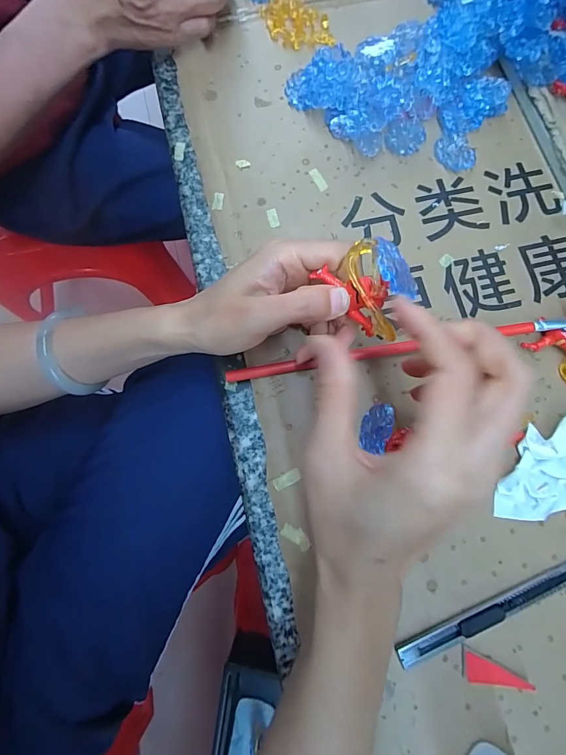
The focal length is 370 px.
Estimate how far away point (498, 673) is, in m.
0.211
